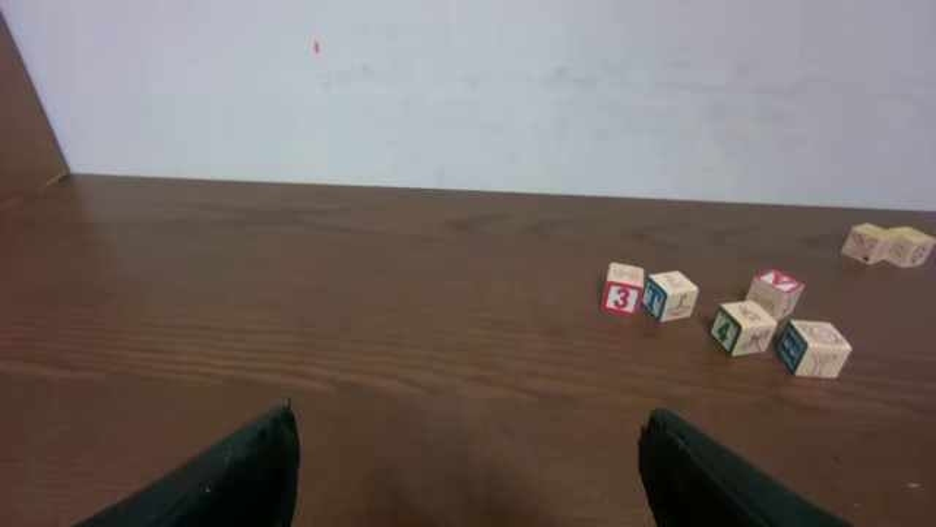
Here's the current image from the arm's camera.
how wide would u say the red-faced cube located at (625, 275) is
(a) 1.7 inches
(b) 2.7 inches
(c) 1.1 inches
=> c
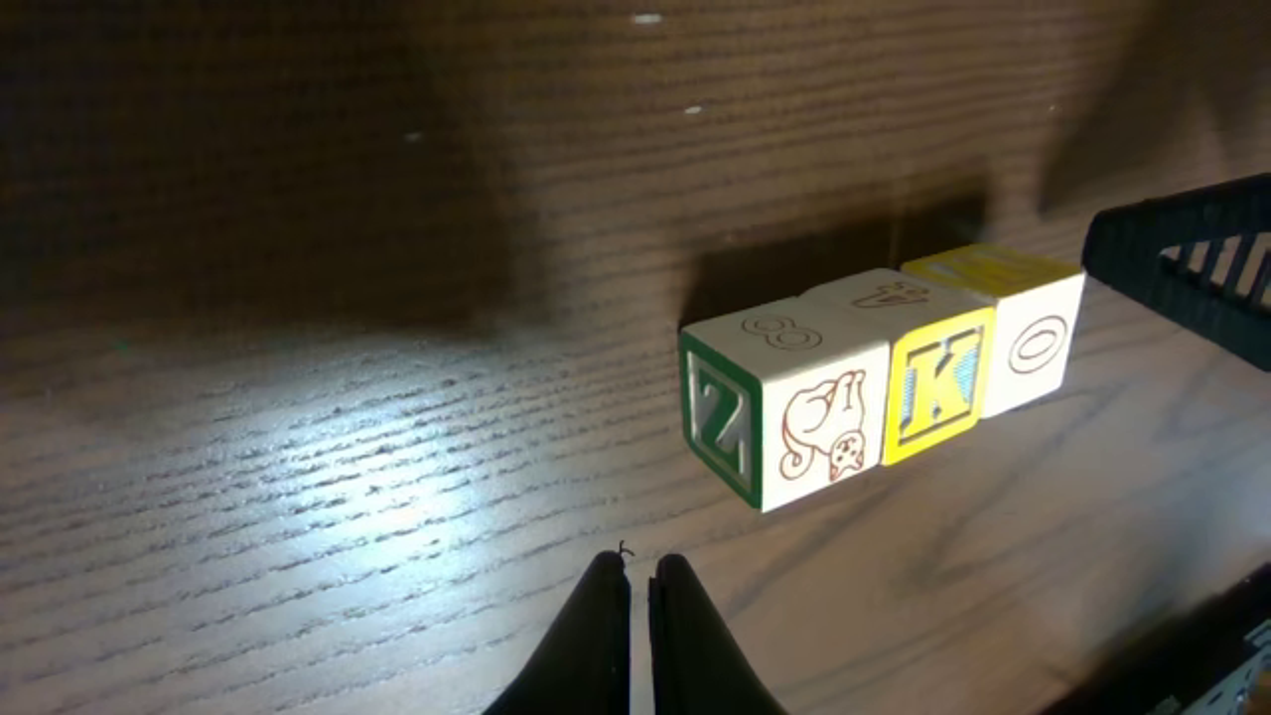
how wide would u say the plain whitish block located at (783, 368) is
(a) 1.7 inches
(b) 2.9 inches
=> a
